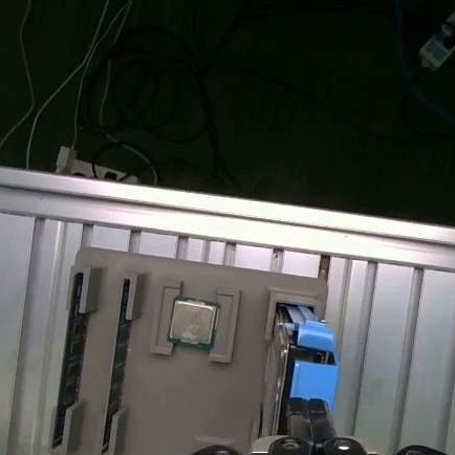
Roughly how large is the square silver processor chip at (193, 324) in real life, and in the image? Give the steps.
Physical span: about 3.4 cm
Endpoints: (190, 344), (197, 301)
Span in pixels = sqrt((197 - 190)^2 + (344 - 301)^2) = 44 px
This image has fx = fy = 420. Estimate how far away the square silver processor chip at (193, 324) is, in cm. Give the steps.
Distance = focal length * physical span / span in pixels = 420 * 3.4 / 44 = 32.5 cm
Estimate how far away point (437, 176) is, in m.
1.188
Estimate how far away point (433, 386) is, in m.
0.350
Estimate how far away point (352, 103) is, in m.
1.172
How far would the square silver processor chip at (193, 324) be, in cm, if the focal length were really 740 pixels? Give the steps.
Distance = focal length * physical span / span in pixels = 740 * 3.4 / 44 = 57.2 cm
